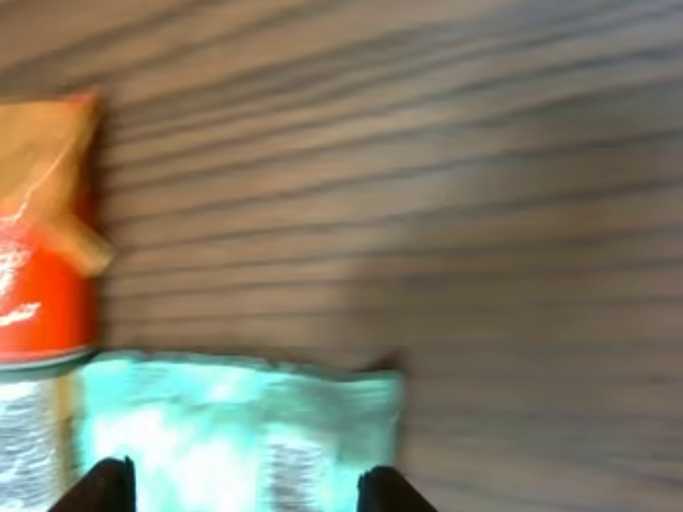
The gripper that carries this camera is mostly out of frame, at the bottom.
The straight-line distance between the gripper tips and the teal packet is 76 millimetres.
